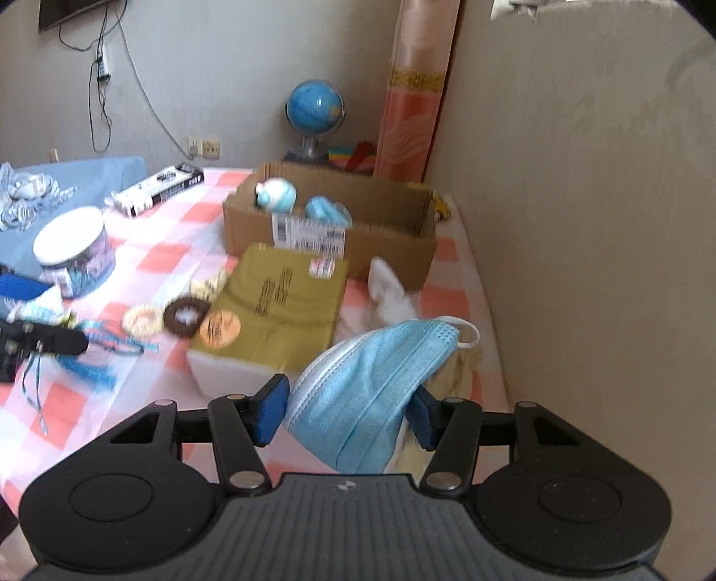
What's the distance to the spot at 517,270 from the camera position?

approximately 12.2 in

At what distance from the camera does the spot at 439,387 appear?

approximately 9.9 in

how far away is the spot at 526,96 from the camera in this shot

approximately 11.6 in

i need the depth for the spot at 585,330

approximately 7.5 in

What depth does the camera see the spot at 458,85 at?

approximately 23.9 in

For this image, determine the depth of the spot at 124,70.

approximately 38.7 in

